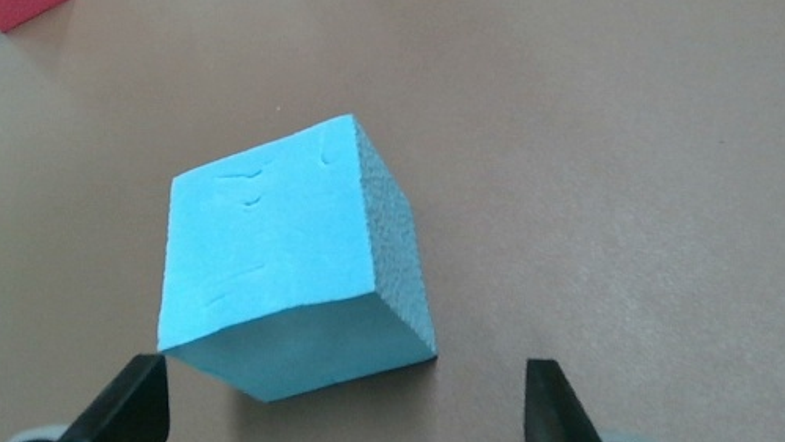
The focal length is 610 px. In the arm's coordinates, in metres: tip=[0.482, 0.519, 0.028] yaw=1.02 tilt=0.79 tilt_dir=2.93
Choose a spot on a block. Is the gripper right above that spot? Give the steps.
Block: pixel (294, 260)
Spot straight below the gripper: (396, 403)
Error right in the picture ~ -0.009 m
Error up in the picture ~ 0.025 m
Picture right, in the arm's axes = (cos(yaw), sin(yaw)) = (cos(1.02), sin(1.02)) = (0.523, 0.852)
Picture up, in the arm's axes = (-sin(yaw), cos(yaw)) = (-0.852, 0.523)
Move = error right * picture right + error up * picture up = -0.009 * (0.523, 0.852) + 0.025 * (-0.852, 0.523) = (-0.026, 0.005) m
Target = tip + move = (0.482, 0.519) + (-0.026, 0.005) = (0.456, 0.524) m
Length of the move = sqrt((-0.026)**2 + 0.005**2) = 0.026 m
Lined up (within 0.02 m)? 0.026 >= 0.02, so no
